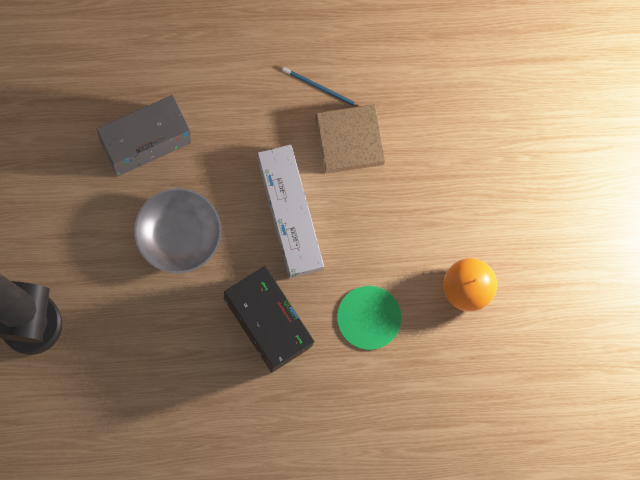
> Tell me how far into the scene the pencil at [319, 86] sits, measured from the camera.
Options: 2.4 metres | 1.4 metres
2.4 metres
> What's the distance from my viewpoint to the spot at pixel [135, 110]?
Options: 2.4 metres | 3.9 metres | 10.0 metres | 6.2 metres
2.4 metres
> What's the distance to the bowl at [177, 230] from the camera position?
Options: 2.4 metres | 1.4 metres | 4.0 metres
2.4 metres
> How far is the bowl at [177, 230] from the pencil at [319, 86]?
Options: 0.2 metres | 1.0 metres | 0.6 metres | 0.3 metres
0.3 metres
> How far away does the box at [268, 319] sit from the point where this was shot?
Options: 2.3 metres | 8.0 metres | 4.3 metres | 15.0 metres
2.3 metres
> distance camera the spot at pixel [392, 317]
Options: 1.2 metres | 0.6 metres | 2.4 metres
2.4 metres
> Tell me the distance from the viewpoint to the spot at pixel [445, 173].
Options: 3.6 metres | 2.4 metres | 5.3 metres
2.4 metres
